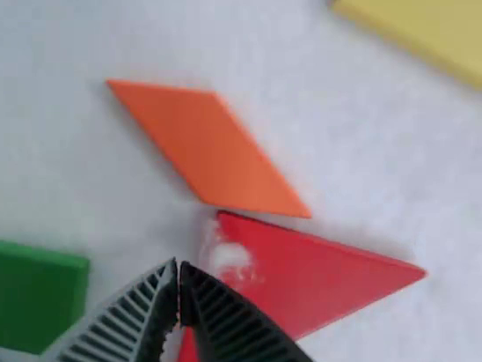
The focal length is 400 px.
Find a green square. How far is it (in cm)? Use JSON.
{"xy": [30, 294], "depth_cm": 13.3}
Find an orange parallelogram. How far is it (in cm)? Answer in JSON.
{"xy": [206, 146], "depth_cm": 12.5}
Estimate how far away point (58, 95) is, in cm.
13.3
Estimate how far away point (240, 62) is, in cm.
12.8
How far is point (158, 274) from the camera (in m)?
0.117
